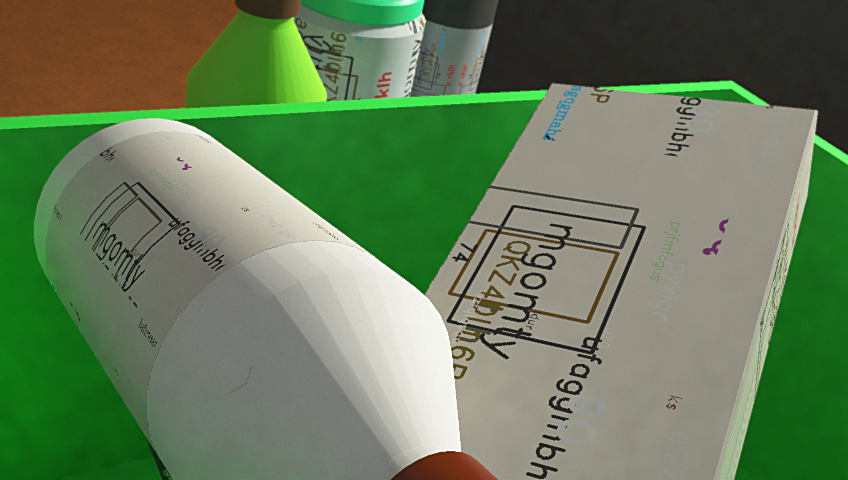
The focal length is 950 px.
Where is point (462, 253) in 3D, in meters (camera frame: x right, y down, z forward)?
(0.012, 0.004, 0.301)

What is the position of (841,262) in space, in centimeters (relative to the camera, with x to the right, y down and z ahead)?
(18.6, 1.0, 42.4)

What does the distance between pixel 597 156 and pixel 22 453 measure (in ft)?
0.83

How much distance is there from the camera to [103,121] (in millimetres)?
317

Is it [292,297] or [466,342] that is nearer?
[292,297]

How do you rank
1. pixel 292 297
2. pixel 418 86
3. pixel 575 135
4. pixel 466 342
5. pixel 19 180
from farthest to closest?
pixel 418 86 → pixel 575 135 → pixel 19 180 → pixel 466 342 → pixel 292 297

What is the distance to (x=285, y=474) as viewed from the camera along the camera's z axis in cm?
18.3

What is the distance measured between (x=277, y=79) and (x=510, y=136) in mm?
114

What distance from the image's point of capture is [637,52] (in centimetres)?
93.2

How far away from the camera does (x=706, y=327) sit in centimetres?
26.1

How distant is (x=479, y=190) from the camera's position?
1.381ft

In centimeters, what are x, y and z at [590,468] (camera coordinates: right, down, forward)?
(4.1, 5.6, 23.4)

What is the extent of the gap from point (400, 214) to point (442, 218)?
0.90 inches

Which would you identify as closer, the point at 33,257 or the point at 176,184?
the point at 176,184

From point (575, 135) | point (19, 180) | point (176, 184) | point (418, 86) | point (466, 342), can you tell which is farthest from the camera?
point (418, 86)

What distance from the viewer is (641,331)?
0.866ft

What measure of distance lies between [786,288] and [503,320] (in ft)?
0.76

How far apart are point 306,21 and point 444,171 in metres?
0.19

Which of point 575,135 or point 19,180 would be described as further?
point 575,135

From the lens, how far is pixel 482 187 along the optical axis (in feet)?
1.38

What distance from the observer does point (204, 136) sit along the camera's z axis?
11.54 inches

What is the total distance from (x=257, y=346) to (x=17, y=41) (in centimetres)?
216.8

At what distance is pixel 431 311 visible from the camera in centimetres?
21.5
